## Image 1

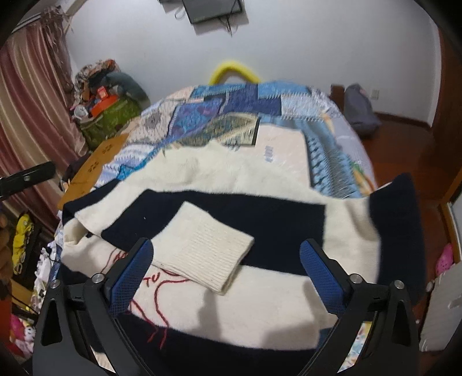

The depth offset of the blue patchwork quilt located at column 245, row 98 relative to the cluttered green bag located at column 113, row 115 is -0.68m.
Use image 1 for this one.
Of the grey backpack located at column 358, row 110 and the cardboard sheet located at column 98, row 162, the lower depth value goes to the cardboard sheet.
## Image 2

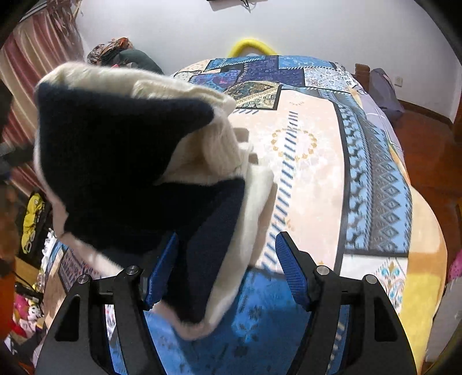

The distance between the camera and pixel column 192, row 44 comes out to 1.11m.
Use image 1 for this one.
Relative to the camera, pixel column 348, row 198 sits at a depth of 0.19m.
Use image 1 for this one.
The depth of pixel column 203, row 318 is 0.15m.
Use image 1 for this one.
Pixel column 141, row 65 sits 1.23m from the camera.
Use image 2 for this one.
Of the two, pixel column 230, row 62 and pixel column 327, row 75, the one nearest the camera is pixel column 327, row 75.
